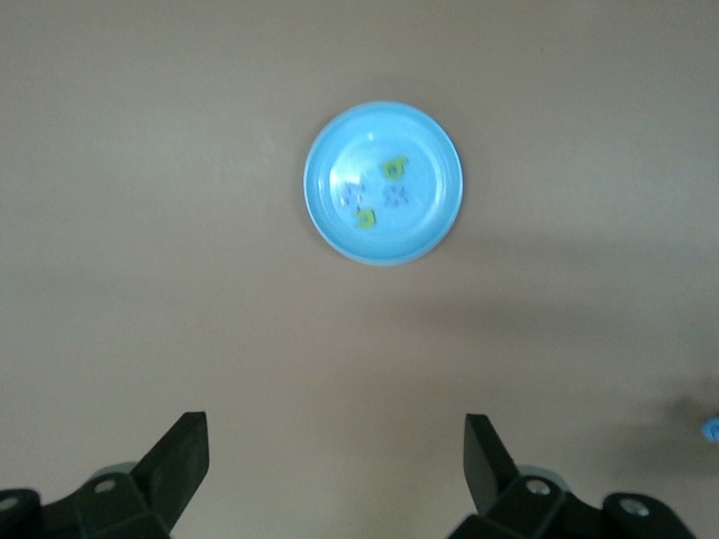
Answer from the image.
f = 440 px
Input: whats closer to the camera the spot at pixel (328, 430) or the spot at pixel (454, 160)
Output: the spot at pixel (454, 160)
Input: Give the depth of the spot at pixel (543, 270) relative to the camera. Use millimeters.
Output: 587 millimeters
Input: If I'm looking through this camera, how far away is the spot at pixel (409, 36)? Use millimeters.
Output: 541 millimeters
Input: Roughly how far is the spot at pixel (149, 215) from the spot at pixel (543, 270) in the actual scene? Use millimeters.
Output: 536 millimeters
Input: How far does the spot at pixel (149, 215) lie from the point of view of this shot? Use millimeters.
Output: 584 millimeters
Input: Find the depth of the spot at pixel (349, 234). Use millimeters.
Output: 573 millimeters
